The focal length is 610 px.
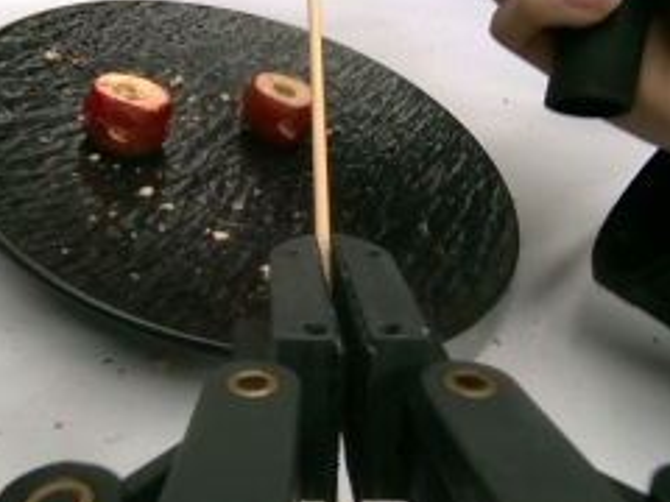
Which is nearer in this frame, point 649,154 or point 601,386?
point 601,386

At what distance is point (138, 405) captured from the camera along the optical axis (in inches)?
5.94

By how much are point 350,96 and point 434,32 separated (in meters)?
0.178

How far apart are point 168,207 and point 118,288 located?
0.050 meters

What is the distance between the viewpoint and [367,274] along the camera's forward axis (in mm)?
94

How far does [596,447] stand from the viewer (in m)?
0.196

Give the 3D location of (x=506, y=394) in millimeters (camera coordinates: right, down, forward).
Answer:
(19, 16, 70)

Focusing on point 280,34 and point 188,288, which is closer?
point 188,288

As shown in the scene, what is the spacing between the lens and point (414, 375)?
3.04 inches

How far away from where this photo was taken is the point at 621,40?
0.178m

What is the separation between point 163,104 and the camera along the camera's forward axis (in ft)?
0.664

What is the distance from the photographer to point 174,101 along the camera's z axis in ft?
0.795

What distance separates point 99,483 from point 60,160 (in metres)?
0.158

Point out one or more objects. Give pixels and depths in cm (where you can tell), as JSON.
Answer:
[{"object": "thin wooden stick", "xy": [316, 87]}, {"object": "black plate", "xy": [18, 199], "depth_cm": 16.2}]

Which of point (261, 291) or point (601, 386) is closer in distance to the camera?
point (261, 291)

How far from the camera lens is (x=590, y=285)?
0.261 m

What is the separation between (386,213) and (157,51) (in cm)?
12.4

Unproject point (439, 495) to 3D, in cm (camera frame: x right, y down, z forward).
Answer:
(1.2, 2.8, 7.2)
